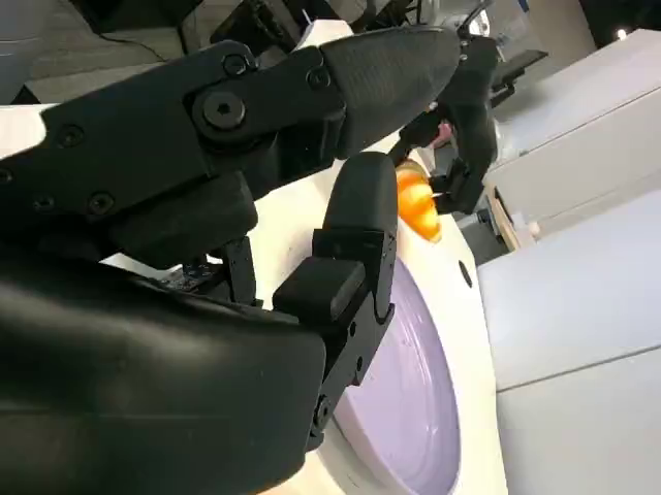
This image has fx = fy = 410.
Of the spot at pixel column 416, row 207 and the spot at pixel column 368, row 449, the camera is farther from the spot at pixel column 416, row 207.
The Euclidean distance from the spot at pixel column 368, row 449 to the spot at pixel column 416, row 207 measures 28.6 cm.
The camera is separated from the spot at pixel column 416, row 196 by 44.3 cm.
